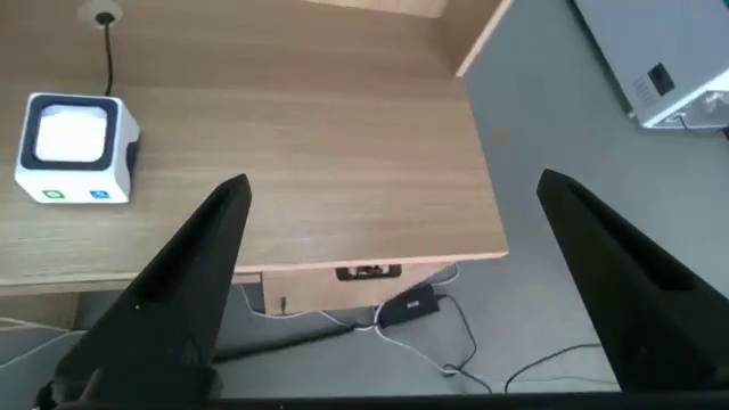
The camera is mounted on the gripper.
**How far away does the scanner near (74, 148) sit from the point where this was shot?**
The camera is 15.5in from the scanner near (74, 148).

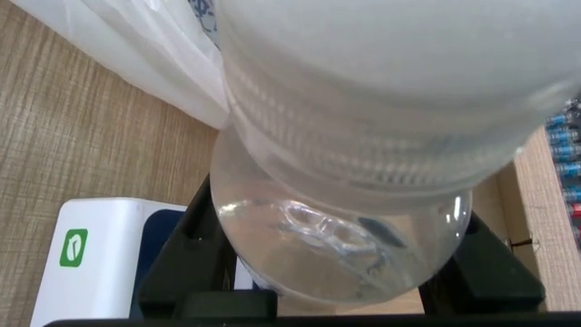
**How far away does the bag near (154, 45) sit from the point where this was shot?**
The camera is 6.4in from the bag near (154, 45).

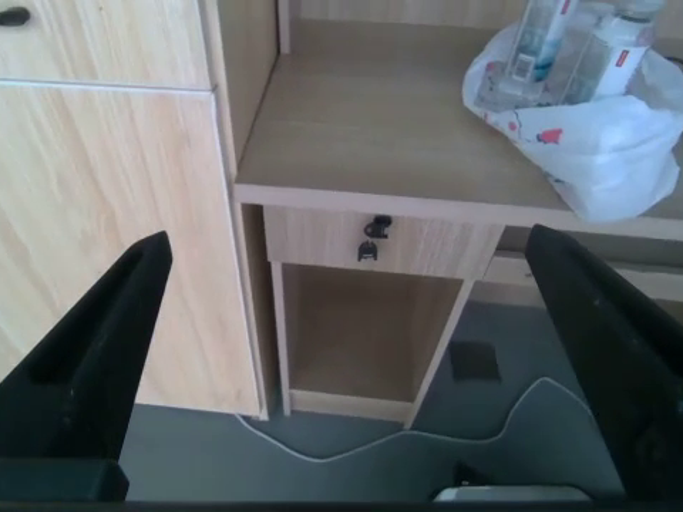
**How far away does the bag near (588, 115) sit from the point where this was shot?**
The camera is 18.1in from the bag near (588, 115).

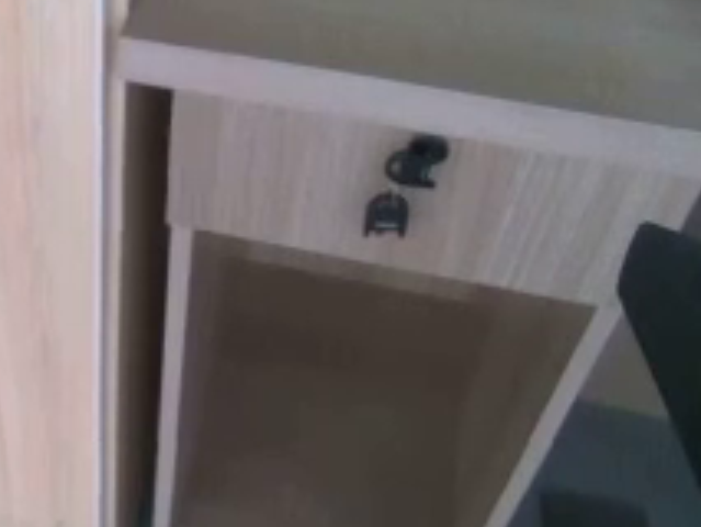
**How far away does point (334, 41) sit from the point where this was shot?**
The camera is 22.1in from point (334, 41).

